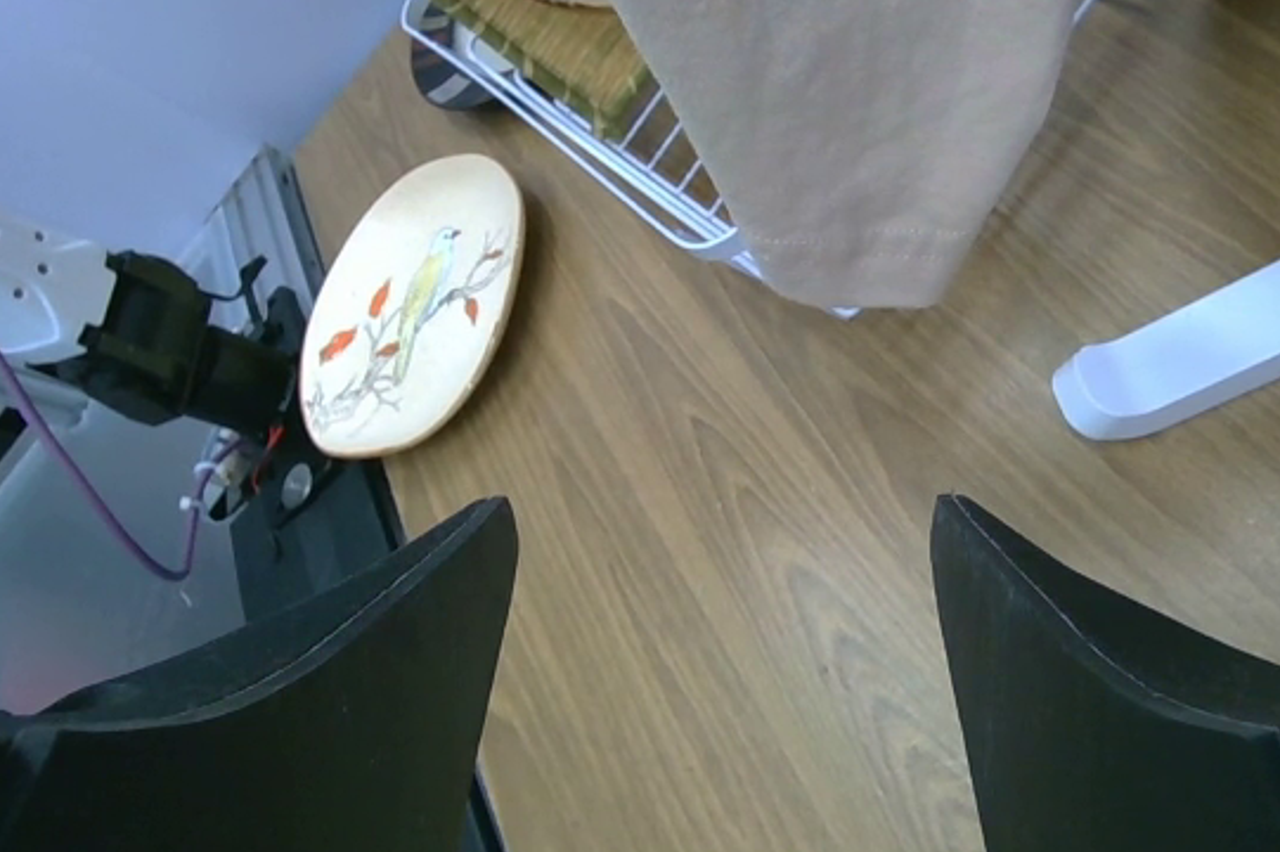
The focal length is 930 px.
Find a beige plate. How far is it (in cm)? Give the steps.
Position in the image: (410, 313)
Edges: (348, 454), (481, 156)
Size in the image = sqrt((481 - 348)^2 + (454 - 156)^2) = 326 px
Physical size: about 19.7 cm
Depth = focal length * physical size / size in the image = 930 * 19.7 / 326 = 56.2 cm
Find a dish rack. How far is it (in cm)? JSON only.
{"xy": [658, 155], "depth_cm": 48.9}
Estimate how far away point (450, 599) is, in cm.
11.7
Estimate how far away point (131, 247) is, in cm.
81.7
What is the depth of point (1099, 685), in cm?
7.6
